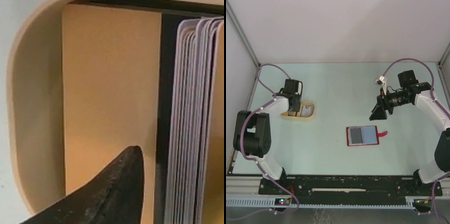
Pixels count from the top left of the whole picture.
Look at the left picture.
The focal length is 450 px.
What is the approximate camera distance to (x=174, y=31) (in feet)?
0.444

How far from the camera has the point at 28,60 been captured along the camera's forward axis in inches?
6.42

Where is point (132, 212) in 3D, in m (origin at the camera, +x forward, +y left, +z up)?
(0.121, -0.006, -0.027)

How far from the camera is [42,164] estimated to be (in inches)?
7.02

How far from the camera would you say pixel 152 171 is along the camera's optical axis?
15.5cm

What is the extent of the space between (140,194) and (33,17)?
0.223 feet

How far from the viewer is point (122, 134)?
6.18 inches

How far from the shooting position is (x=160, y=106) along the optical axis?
0.477 feet

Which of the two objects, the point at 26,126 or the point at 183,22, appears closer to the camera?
the point at 183,22

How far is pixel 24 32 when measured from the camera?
15.6 centimetres

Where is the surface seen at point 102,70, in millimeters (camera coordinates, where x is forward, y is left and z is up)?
(153, 3, 14)

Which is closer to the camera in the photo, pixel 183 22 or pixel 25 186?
pixel 183 22

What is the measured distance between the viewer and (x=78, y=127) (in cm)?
16.4

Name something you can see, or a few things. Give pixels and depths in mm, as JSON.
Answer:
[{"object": "tan tray", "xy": [35, 50], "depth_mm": 162}]

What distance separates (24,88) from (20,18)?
0.050 meters

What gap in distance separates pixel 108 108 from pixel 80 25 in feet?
0.096

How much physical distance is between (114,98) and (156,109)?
0.016 meters
